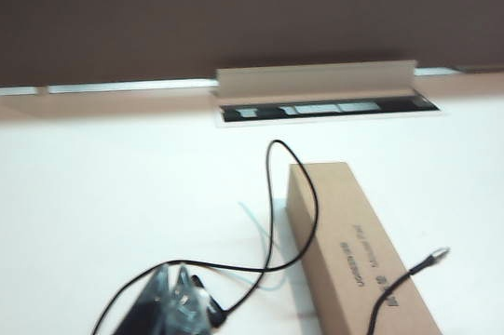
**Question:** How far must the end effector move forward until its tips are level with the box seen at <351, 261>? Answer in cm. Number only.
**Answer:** 18.6

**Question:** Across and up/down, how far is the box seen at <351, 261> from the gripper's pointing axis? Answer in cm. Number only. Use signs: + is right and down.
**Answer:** 12.2, 20.1

